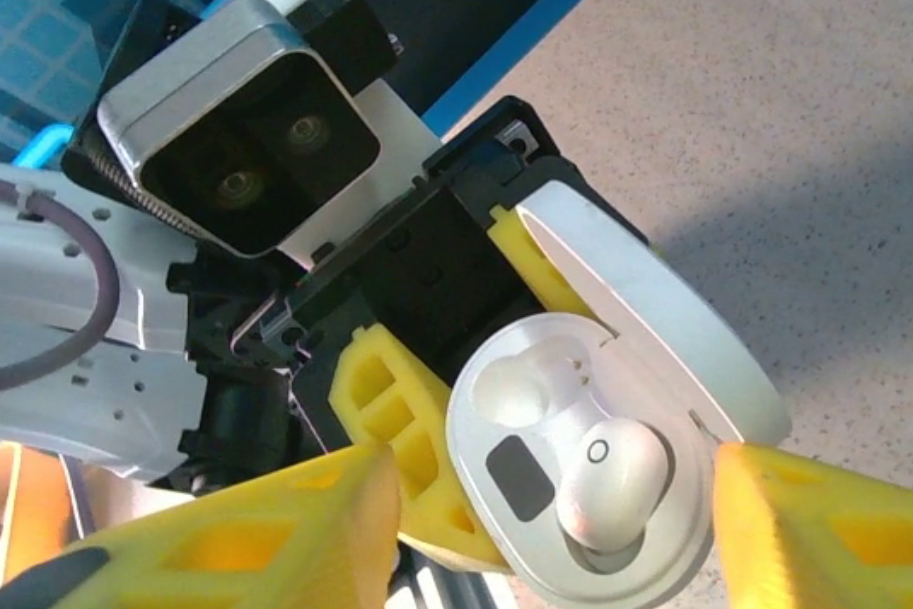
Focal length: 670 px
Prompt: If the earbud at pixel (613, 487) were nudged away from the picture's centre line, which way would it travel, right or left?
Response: Right

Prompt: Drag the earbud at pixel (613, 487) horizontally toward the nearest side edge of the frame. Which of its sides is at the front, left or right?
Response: Right

